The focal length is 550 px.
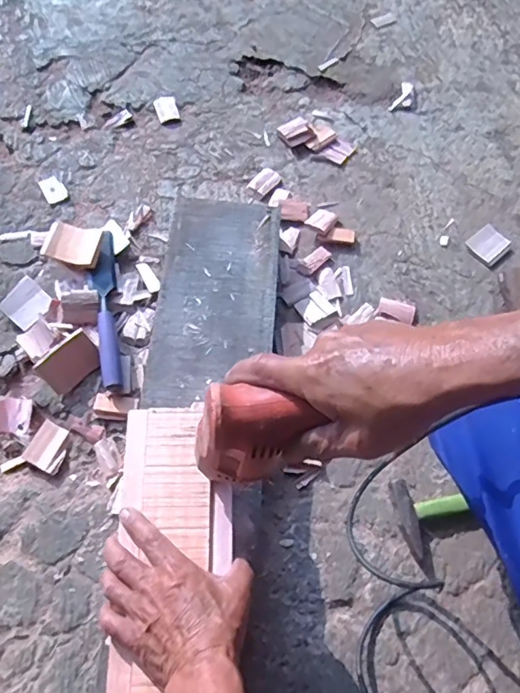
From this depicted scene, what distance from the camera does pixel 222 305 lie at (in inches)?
27.45

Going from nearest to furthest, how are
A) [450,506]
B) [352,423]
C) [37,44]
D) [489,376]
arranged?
1. [489,376]
2. [352,423]
3. [450,506]
4. [37,44]

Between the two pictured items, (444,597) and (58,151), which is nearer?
(444,597)

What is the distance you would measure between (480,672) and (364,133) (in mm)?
769

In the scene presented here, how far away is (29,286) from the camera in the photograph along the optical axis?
0.757 metres

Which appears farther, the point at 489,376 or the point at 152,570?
the point at 152,570

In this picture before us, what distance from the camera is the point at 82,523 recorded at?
0.649m

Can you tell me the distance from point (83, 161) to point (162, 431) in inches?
19.73

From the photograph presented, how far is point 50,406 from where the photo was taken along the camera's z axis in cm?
70.0

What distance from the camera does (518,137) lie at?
0.902 m

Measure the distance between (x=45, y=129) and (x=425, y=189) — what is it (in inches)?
24.07

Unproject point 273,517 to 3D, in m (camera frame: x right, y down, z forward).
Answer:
(0.016, 0.205, 0.658)

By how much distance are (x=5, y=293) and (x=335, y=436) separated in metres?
0.589

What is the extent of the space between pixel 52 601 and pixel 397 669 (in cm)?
38.9

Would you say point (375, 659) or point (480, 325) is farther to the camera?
point (375, 659)

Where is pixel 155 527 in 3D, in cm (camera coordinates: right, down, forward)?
(-9.9, 17.1, 51.9)

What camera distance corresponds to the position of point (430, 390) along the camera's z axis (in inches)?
12.54

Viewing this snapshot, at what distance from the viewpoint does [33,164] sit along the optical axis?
2.803 ft

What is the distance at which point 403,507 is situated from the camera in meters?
0.653

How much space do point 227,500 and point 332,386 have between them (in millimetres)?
272

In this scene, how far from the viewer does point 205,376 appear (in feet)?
2.158

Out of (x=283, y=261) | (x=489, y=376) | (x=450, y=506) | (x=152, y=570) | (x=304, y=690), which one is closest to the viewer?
(x=489, y=376)

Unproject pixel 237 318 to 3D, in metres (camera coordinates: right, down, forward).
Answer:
(-0.029, -0.035, 0.689)
